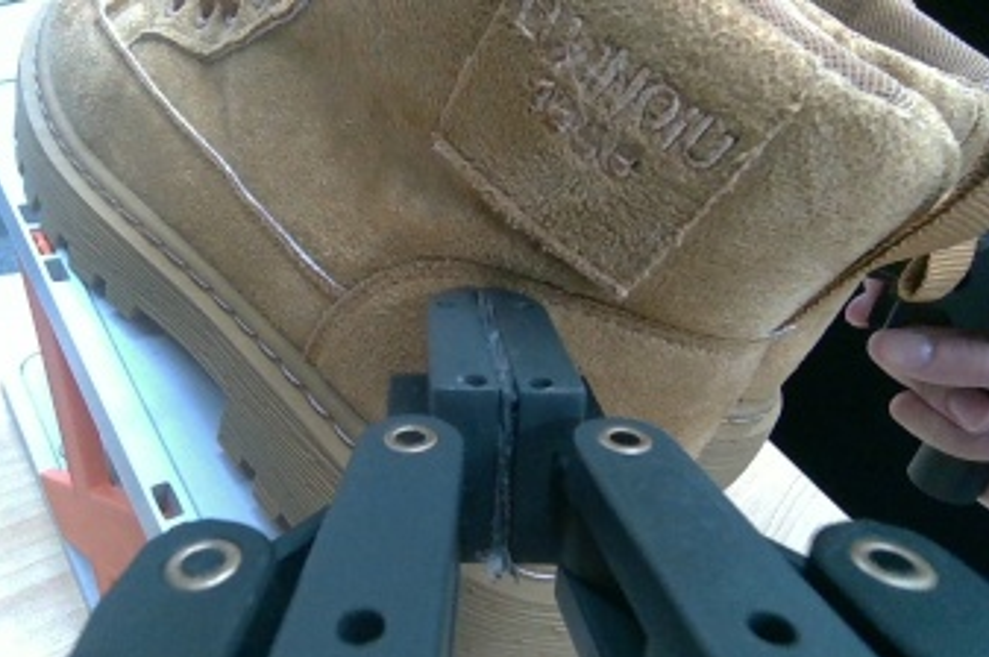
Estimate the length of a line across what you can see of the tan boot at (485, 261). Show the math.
Real size ≈ 19.1 cm
Opposite edges: (71, 261), (870, 261)
Size in pixels = 870 - 71 = 799 px
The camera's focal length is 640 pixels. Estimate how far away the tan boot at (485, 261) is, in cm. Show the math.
Depth = focal length × real size / size in pixels = 640 × 19.1 / 799 = 15.3 cm
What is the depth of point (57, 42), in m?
0.160
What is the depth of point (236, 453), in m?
0.164
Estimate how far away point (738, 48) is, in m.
0.098
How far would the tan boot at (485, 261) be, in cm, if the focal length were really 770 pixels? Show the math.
Depth = focal length × real size / size in pixels = 770 × 19.1 / 799 = 18.4 cm
